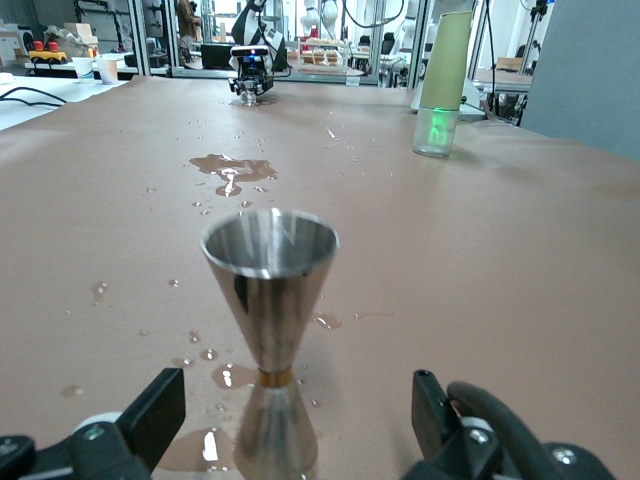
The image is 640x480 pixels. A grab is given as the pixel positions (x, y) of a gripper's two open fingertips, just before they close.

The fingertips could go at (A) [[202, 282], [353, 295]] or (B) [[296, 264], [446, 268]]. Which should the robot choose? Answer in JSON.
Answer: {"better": "A", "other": "finger_hits_object"}

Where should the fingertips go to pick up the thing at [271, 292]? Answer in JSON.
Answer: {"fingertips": [[181, 298], [358, 295]]}

